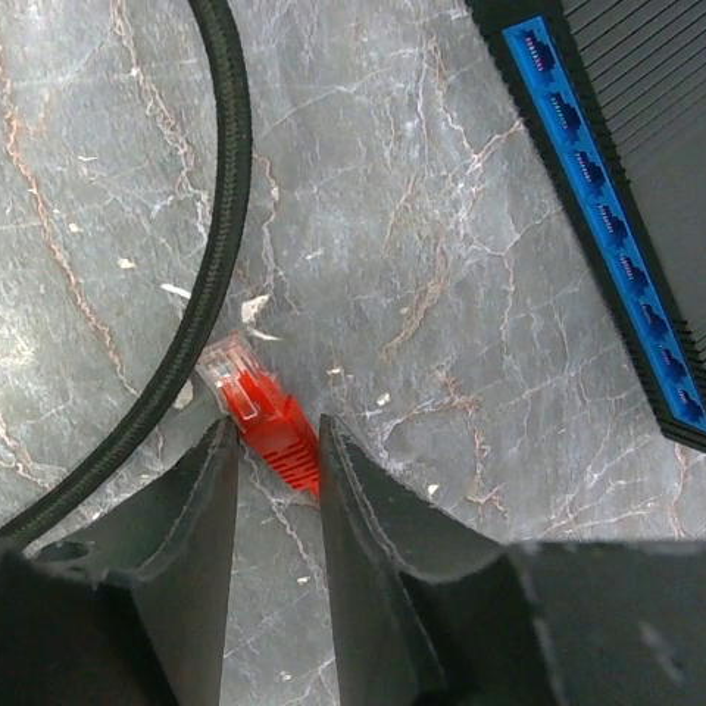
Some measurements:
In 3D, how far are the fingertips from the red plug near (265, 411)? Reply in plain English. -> Distance from the claw tips to the red plug near (265, 411) is estimated at 6 millimeters.
